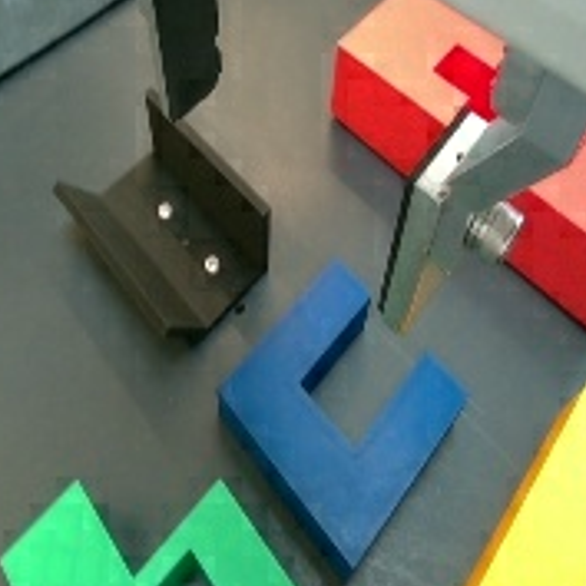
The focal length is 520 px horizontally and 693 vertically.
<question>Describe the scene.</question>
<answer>Several brightly coloured blocks, in blue, green, red and yellow, rest on a dark grey surface. A black angled bracket-like fixture sits to the upper left of the blue block. Parts of a gripper reach in from the top and the right.</answer>
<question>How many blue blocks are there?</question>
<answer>One</answer>
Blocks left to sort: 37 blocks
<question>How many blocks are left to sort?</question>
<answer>37 blocks</answer>
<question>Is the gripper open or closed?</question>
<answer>Open</answer>
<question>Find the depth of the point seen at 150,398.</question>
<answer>12.3 inches.</answer>
